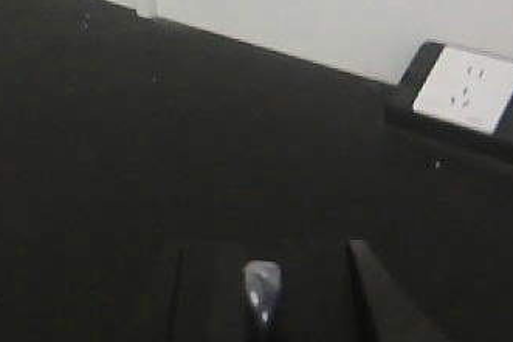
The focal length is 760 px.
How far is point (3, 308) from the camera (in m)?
0.574
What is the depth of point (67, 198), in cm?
69.7
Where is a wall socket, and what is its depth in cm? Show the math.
Pixel: (468, 88)
Opposite edges: (428, 75), (508, 100)
Span in pixels = √((508 - 428)² + (100 - 75)²) = 84 px
True span ≈ 8.4 cm
Depth = focal length × true span / span in pixels = 760 × 8.4 / 84 = 76.0 cm
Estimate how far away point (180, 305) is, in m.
0.099
